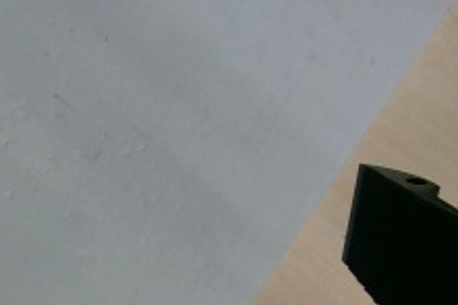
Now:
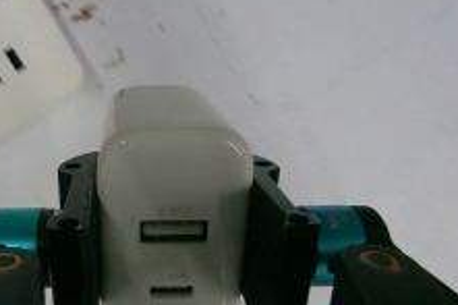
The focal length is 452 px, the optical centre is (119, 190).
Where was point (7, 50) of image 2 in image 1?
out of view
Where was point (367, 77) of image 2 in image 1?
out of view
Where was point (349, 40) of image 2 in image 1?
out of view
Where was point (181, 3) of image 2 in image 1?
out of view
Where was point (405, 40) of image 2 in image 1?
out of view
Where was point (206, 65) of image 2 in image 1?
out of view
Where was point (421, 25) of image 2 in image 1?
out of view
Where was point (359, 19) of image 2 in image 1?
out of view
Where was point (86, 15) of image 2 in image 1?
out of view
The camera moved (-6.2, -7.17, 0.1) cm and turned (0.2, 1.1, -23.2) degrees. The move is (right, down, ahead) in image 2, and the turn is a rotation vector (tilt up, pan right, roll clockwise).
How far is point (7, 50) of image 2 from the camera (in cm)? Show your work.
Same point in image 1: out of view, so can't triangulate
Estimated depth: about 23.6 cm
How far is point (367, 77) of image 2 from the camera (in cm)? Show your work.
Same point in image 1: out of view, so can't triangulate
Estimated depth: about 29.1 cm
